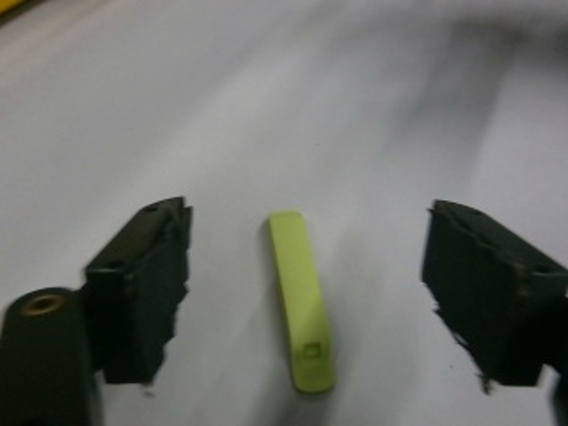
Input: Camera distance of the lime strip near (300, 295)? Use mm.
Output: 131 mm.
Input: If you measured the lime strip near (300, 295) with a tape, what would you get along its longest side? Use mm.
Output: 65 mm.
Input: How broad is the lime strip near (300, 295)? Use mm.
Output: 14 mm.
